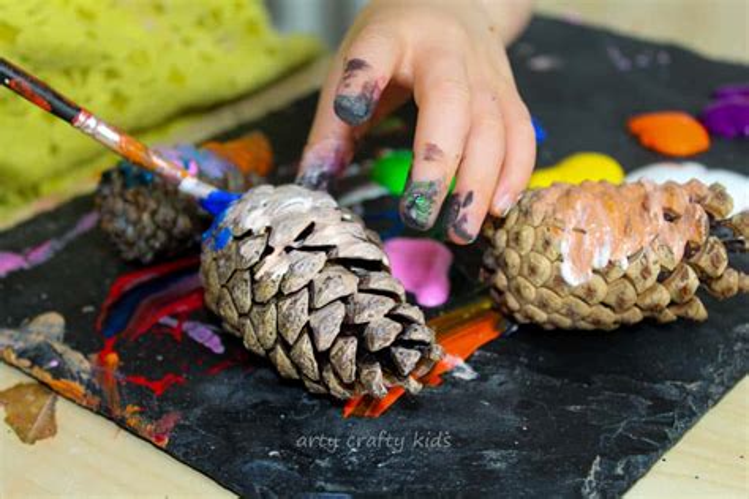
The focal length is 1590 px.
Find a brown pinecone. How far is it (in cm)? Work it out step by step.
Pixel: (315, 296)
Endpoints: (223, 217), (416, 384)
Apparent size = sqrt((416 - 223)^2 + (384 - 217)^2) = 255 px
Actual size ≈ 7.1 cm
Distance from the camera = focal length * actual size / apparent size = 1590 * 7.1 / 255 = 44.3 cm
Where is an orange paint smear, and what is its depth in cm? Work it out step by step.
Pixel: (618, 221)
Endpoints: (531, 218), (707, 215)
Apparent size = sqrt((707 - 531)^2 + (218 - 215)^2) = 176 px
Actual size ≈ 5.0 cm
Distance from the camera = focal length * actual size / apparent size = 1590 * 5.0 / 176 = 45.2 cm
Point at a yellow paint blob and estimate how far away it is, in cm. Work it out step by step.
Pixel: (579, 171)
Endpoints: (531, 176), (620, 165)
Apparent size = sqrt((620 - 531)^2 + (176 - 165)^2) = 90 px
Actual size ≈ 3.0 cm
Distance from the camera = focal length * actual size / apparent size = 1590 * 3.0 / 90 = 53.0 cm
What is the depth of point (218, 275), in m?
0.462
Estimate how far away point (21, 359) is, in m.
0.476
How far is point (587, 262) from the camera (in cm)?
45.4
